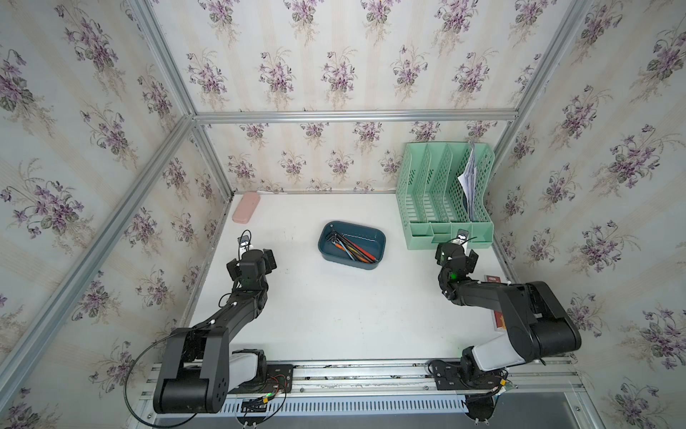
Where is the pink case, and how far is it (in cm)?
(249, 202), 115.7 cm
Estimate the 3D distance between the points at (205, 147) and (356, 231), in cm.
68.8
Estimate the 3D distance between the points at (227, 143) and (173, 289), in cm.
58.4
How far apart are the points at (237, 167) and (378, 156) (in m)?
0.63
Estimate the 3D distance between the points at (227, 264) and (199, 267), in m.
0.32
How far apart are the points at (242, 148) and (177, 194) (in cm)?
31.6
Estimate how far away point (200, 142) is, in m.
1.02
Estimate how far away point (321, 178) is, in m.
1.22
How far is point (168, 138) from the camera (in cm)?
84.3
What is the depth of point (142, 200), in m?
0.70
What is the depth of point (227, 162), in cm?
113.1
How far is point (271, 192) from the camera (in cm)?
126.4
